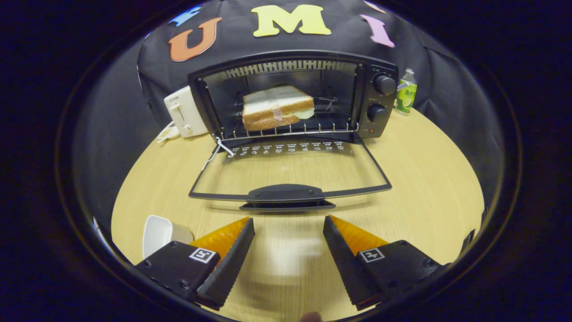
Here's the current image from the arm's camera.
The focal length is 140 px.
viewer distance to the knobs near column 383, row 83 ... 0.141 meters
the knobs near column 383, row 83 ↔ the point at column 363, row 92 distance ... 0.039 meters
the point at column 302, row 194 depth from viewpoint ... 0.156 meters
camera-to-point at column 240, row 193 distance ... 0.198 meters
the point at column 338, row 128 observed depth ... 0.241 meters
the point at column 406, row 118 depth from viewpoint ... 0.335 meters
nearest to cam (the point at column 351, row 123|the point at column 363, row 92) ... The point at column 363, row 92
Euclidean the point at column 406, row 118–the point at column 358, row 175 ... 0.365 meters
